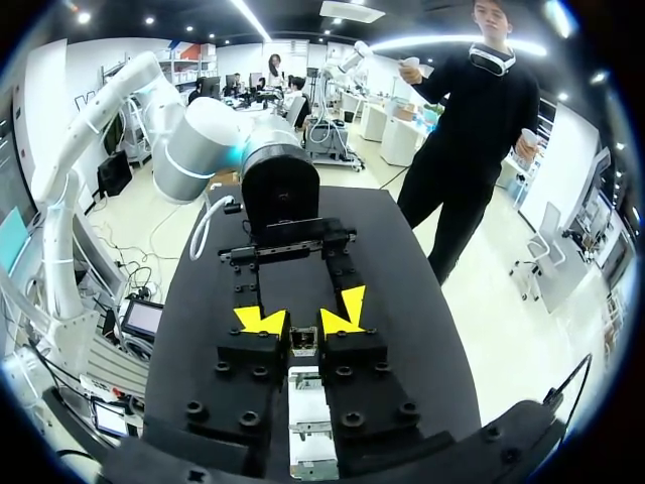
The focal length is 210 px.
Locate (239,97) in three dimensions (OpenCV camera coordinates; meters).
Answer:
(-0.861, -1.672, 2.086)

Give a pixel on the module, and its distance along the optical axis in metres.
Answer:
[303,341], 0.117 metres

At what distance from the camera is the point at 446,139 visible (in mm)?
681

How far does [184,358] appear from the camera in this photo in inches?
12.26

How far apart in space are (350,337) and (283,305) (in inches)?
14.14

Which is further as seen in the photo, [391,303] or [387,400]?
[391,303]

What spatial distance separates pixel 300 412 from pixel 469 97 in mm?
1038

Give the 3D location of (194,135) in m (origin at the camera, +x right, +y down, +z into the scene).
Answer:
(-0.162, -0.139, 0.242)

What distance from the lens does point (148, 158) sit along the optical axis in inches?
109.76

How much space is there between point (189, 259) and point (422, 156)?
3.278 feet

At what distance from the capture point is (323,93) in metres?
2.31

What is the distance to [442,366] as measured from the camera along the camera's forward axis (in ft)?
1.04

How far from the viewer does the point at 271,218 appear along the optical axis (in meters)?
0.19

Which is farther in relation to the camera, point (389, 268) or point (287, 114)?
point (287, 114)

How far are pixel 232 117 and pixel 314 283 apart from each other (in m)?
0.37

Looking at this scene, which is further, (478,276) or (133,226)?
(133,226)

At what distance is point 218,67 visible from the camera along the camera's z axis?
158.89 inches

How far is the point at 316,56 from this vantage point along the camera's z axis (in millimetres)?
3951
